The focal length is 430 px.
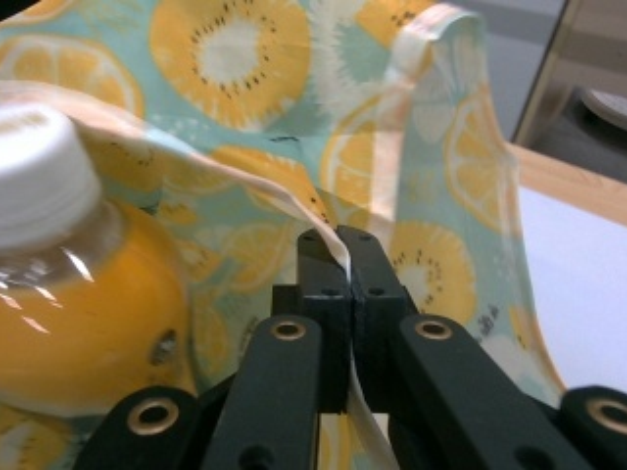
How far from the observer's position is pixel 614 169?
1.435 metres

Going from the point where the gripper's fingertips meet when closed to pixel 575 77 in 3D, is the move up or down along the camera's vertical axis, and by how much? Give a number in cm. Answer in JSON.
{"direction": "up", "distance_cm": 44.3}

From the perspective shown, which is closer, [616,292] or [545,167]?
[616,292]

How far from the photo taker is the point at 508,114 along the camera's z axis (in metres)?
1.330

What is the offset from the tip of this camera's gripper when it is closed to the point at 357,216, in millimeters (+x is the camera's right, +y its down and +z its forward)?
(10, -13, 33)

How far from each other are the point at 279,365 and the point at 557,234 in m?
0.310

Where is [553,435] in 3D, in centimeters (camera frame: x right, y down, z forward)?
(2.7, 2.3, 4.9)

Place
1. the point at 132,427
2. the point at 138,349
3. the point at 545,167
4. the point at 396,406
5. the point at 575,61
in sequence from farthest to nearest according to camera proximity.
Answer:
the point at 575,61, the point at 545,167, the point at 138,349, the point at 396,406, the point at 132,427

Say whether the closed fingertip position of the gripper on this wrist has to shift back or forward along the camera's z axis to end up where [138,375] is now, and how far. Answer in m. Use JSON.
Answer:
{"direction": "back", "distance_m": 0.027}

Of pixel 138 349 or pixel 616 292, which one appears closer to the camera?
pixel 138 349

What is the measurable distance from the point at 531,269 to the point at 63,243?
0.918 ft

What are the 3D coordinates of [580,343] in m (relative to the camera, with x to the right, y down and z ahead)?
(0.151, 0.062, 0.245)

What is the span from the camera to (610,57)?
3.699 ft

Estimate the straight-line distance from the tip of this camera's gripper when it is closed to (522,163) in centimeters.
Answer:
36.4

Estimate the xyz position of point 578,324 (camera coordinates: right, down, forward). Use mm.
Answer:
(156, 52, 255)

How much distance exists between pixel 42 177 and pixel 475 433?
86mm

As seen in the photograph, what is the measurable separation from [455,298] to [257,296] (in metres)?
0.078

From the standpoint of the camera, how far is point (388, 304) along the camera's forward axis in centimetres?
7.9

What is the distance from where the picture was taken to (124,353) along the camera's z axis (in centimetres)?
9.6

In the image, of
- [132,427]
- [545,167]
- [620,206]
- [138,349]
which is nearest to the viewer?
[132,427]

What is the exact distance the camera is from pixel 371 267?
0.089 meters

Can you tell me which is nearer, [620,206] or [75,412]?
[75,412]

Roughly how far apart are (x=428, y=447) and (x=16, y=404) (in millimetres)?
79

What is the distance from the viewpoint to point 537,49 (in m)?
1.193

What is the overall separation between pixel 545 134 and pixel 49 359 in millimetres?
1802

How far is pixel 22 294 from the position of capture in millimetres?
90

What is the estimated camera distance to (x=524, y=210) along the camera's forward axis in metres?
0.332
